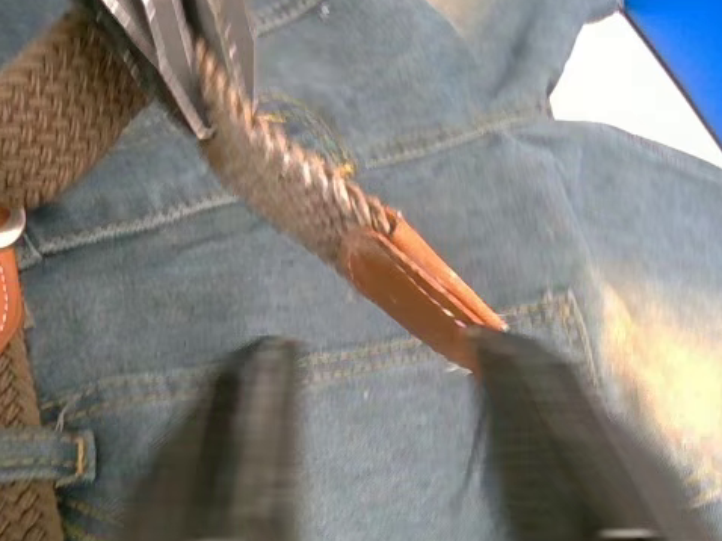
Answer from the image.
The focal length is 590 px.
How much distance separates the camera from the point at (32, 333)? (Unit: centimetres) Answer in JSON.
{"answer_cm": 17.5}
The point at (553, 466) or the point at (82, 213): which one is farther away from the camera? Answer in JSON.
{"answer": "point at (82, 213)"}
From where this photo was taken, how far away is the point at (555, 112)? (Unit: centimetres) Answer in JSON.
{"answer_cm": 35.8}
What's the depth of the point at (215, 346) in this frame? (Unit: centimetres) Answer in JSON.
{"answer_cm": 20.1}
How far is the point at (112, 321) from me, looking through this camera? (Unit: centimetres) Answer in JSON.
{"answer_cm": 18.9}
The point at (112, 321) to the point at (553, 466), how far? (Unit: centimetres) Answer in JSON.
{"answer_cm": 16.0}
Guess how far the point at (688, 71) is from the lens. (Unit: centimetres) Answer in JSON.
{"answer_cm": 41.8}
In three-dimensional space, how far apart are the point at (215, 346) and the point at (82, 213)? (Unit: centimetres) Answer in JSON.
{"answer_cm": 6.3}
